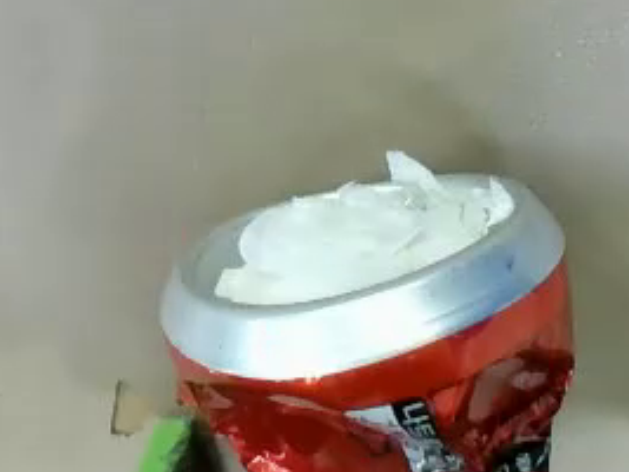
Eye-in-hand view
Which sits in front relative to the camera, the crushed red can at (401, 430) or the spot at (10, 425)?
The crushed red can at (401, 430)
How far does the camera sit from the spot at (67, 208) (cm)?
12.8 cm
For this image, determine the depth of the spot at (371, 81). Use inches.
4.6 in
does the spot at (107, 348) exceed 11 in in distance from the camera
No
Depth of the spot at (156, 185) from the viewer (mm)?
125 mm
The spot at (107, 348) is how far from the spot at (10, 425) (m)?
0.029 m
